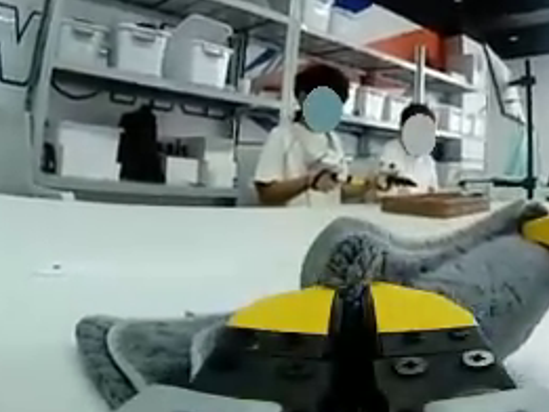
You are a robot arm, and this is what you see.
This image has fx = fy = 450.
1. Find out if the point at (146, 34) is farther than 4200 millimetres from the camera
no
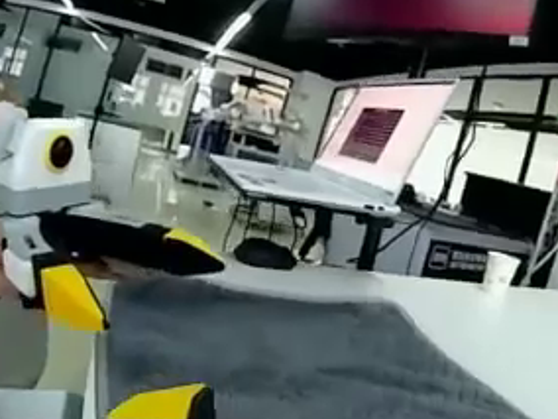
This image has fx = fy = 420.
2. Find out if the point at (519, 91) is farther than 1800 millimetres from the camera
yes
